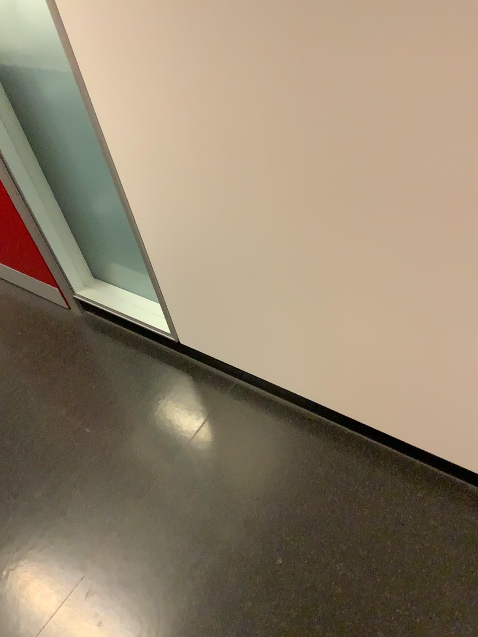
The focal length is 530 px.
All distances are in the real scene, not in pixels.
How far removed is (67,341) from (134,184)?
0.81 meters

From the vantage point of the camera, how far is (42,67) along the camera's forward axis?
124 centimetres

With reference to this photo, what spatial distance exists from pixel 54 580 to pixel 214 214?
2.96 feet

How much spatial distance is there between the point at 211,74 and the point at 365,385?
0.70 m

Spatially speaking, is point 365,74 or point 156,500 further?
point 156,500

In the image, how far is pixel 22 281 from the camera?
6.52ft

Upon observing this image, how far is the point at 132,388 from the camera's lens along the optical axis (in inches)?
61.9

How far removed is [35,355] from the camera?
175 centimetres

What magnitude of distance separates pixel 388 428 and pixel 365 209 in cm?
60

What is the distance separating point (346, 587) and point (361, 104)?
3.08 ft

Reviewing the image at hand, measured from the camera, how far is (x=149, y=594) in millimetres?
1148

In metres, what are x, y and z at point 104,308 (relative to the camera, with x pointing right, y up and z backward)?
(-0.45, 0.01, -1.77)

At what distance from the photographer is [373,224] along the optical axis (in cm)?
84

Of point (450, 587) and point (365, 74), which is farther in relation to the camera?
point (450, 587)

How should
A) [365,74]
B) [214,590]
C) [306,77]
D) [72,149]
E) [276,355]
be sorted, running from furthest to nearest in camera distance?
1. [72,149]
2. [276,355]
3. [214,590]
4. [306,77]
5. [365,74]

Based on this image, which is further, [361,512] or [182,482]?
[182,482]

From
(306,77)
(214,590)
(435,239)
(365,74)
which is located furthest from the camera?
(214,590)

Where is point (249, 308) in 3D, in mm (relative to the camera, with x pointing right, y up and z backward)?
(26, 7, -1219)

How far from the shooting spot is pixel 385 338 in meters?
1.01

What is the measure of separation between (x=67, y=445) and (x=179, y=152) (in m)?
0.90

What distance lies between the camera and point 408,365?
1029 millimetres

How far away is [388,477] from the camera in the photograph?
1.24m

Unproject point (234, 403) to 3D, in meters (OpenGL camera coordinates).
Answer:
(-0.01, -0.25, -1.47)
